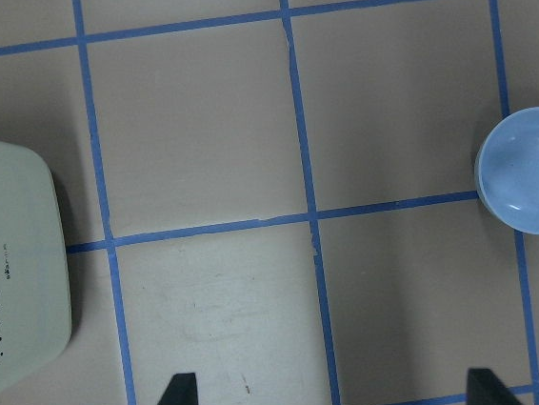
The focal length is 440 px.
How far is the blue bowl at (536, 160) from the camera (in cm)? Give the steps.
Actual span ~ 13.3 cm
Edge pixels: (535, 108), (535, 233)
Apparent span = 233 - 108 = 125 px
Depth = focal length * actual span / apparent span = 440 * 13.3 / 125 = 46.8 cm
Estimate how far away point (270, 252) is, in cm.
52.1
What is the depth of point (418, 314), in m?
0.525
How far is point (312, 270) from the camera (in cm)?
52.2
